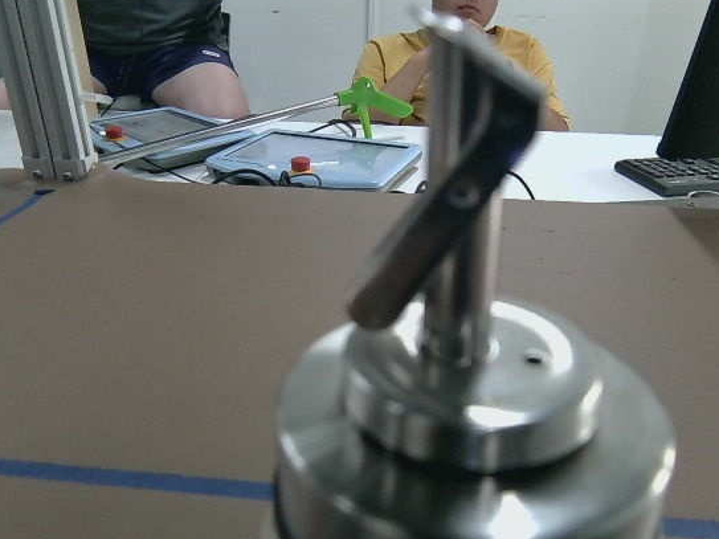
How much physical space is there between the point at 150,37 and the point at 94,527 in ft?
5.046

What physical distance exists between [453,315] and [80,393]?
281 millimetres

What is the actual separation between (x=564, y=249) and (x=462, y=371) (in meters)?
0.417

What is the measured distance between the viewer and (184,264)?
1.592ft

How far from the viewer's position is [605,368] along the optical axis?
14.4 cm

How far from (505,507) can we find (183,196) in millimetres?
558

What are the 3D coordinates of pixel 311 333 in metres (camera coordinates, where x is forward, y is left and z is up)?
(0.398, 0.031, -0.041)

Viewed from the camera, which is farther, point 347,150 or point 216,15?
point 216,15

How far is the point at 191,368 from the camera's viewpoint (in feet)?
1.189

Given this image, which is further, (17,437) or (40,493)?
(17,437)

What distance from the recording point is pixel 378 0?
7.684ft

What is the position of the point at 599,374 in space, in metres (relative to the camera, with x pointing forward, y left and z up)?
(0.132, -0.052, -0.023)

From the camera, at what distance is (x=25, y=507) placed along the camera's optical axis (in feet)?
0.888

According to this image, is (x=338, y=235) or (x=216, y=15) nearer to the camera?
(x=338, y=235)

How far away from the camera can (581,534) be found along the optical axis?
112mm

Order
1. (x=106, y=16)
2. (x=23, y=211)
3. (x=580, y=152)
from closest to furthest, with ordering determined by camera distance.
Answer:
(x=23, y=211)
(x=580, y=152)
(x=106, y=16)

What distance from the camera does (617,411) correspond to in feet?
0.453

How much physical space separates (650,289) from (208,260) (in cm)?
34.3

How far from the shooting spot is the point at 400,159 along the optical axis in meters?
0.985

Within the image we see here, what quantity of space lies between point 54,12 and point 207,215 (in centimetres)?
23.1

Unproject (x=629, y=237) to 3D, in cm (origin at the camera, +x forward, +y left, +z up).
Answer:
(54.0, -24.1, 2.8)

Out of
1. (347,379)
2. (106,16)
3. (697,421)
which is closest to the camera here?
(347,379)

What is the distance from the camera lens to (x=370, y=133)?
115.7cm
